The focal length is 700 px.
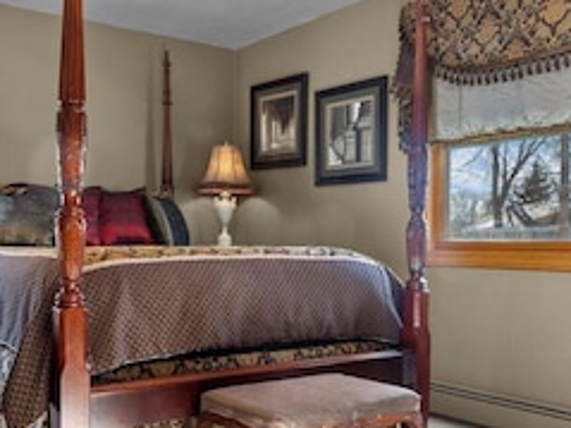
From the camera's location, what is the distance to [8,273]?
2.65m

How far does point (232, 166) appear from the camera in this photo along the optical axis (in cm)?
497

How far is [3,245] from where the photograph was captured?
12.3ft

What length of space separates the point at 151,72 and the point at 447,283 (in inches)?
103

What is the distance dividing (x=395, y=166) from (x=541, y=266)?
3.68ft

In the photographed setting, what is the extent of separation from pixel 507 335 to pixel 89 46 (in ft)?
10.7

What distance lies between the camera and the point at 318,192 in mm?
4840

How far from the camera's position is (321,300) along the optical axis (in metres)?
2.82

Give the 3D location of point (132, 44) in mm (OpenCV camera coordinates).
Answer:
(-1115, -1201, 5074)

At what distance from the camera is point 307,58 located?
4.97 meters

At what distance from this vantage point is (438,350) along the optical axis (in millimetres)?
3961

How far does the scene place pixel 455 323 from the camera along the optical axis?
390cm

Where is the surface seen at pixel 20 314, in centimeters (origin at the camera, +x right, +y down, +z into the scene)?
(-94, 36, 239)

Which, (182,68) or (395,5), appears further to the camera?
(182,68)

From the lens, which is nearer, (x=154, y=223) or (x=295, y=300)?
(x=295, y=300)

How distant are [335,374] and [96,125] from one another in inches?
114

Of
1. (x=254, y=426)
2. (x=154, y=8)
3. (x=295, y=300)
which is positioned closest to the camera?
(x=254, y=426)

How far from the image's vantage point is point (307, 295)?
2.78 m

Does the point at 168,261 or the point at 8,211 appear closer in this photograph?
the point at 168,261

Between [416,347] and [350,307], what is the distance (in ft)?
1.36

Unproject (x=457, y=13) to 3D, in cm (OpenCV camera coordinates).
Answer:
(87, -102, 384)

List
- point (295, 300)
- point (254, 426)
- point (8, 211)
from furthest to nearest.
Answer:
point (8, 211) → point (295, 300) → point (254, 426)

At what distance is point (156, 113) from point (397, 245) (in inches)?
80.3
